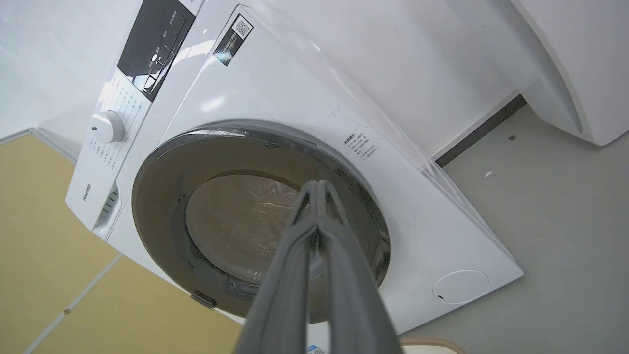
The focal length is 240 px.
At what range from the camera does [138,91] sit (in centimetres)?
39.4

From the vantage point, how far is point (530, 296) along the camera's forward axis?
463 millimetres

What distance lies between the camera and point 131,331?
90.3 cm

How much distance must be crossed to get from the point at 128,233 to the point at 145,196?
20.3 centimetres

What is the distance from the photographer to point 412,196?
40.6 centimetres

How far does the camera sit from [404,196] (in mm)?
407

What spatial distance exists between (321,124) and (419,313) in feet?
1.68

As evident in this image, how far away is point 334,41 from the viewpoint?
761 mm

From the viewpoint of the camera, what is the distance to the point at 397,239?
17.90 inches

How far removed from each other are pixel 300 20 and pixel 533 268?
881mm

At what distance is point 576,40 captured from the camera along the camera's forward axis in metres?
0.40

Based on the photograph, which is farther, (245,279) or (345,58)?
(345,58)

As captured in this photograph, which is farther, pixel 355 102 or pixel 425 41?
pixel 425 41

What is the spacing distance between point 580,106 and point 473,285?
0.43 meters

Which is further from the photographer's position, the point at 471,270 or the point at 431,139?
the point at 431,139

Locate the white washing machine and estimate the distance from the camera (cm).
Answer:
[275,89], 35.1 cm

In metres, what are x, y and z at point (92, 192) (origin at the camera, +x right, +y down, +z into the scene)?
(-0.494, 0.043, 0.524)

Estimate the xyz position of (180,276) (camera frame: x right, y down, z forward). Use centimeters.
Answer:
(-29.9, 23.1, 53.3)
